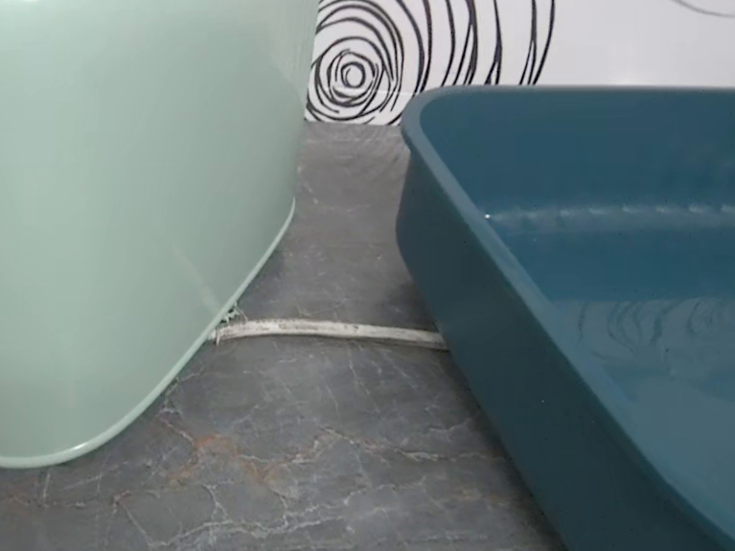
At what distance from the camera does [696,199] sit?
0.425 metres

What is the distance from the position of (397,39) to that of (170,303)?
36.7 cm

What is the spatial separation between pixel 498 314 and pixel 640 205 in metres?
0.211

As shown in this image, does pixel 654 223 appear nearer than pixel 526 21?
Yes

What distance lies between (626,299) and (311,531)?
0.207 meters

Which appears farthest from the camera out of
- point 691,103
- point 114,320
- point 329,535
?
point 691,103

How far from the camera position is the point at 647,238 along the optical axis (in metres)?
0.403

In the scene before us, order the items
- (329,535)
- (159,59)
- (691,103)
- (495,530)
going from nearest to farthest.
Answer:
(159,59) → (329,535) → (495,530) → (691,103)

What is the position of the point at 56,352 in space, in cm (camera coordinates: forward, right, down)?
(17.5, -9.2, 2.2)

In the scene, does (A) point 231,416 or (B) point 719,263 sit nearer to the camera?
(A) point 231,416

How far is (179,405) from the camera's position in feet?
0.815

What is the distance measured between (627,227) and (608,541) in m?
0.229

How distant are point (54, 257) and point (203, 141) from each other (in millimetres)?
65

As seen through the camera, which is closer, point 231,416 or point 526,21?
point 231,416

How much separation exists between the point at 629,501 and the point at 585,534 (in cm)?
2.7

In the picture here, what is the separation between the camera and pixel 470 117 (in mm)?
342

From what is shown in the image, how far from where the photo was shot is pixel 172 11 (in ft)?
0.539

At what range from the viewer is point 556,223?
15.25 inches

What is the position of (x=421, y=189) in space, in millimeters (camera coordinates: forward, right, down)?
(283, 19, -34)

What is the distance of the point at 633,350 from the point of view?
328 mm

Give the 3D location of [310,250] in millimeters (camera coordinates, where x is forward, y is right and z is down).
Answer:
(353, -34, -13)

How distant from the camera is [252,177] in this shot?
25.2 cm

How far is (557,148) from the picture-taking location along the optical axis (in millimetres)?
374
